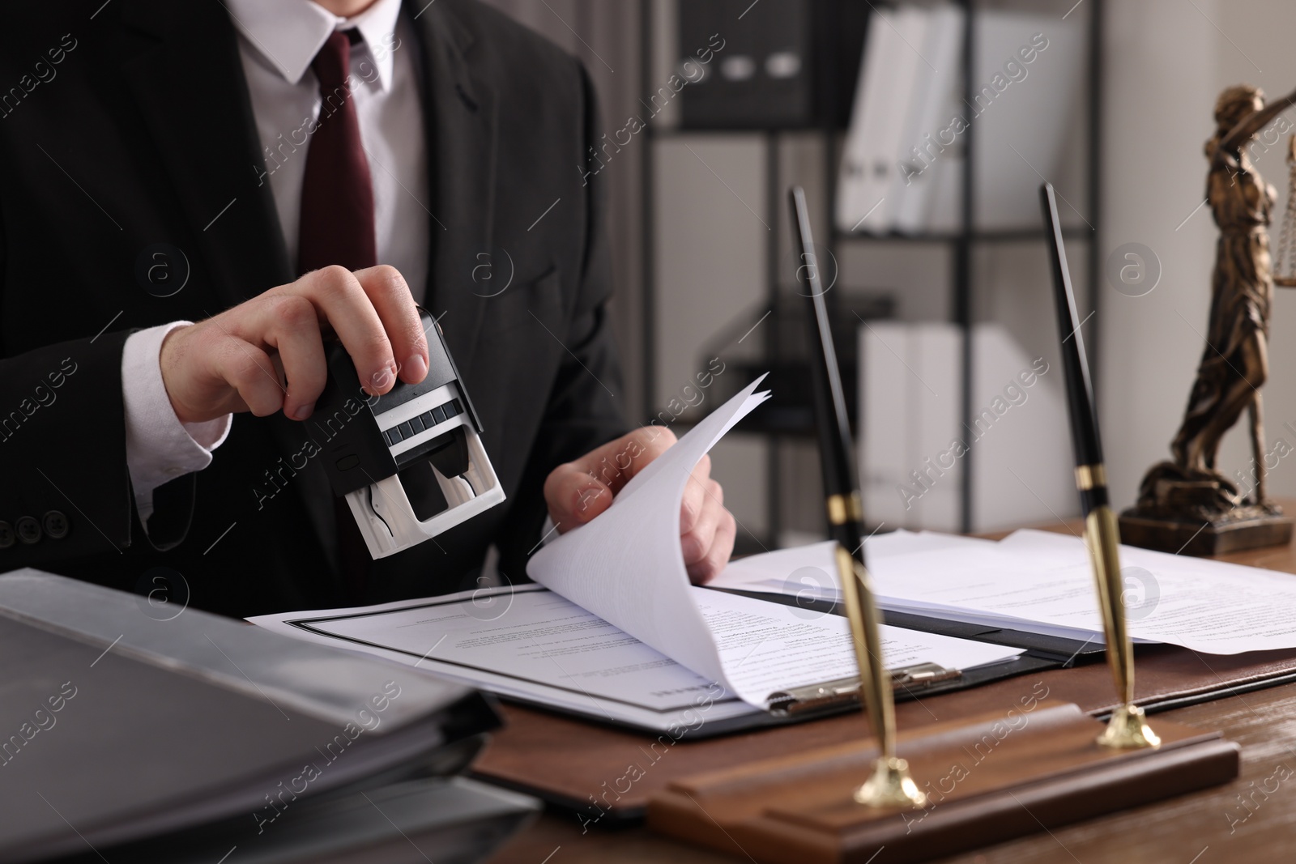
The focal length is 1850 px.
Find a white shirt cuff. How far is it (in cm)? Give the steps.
Position in the image: (159, 423)
Edges: (142, 332), (146, 524)
Size in pixels = sqrt((146 - 142)^2 + (524 - 332)^2) = 192 px
Real size: about 8.6 cm
Distance = focal length * real size / size in pixels = 1850 * 8.6 / 192 = 82.9 cm
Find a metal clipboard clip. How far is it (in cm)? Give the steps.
Position in the image: (852, 689)
Edges: (769, 705), (961, 671)
Size in pixels = sqrt((961 - 769)^2 + (705 - 671)^2) = 195 px
Real size: about 6.5 cm
Distance = focal length * real size / size in pixels = 1850 * 6.5 / 195 = 61.7 cm
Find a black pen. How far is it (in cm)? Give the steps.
Position in the image: (852, 534)
Edges: (795, 187), (893, 803)
Size in pixels = sqrt((893 - 795)^2 + (803 - 187)^2) = 624 px
Real size: about 17.5 cm
Distance = focal length * real size / size in pixels = 1850 * 17.5 / 624 = 51.9 cm
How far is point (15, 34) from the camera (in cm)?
99.8
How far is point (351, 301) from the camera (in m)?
0.712
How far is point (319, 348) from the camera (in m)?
0.720
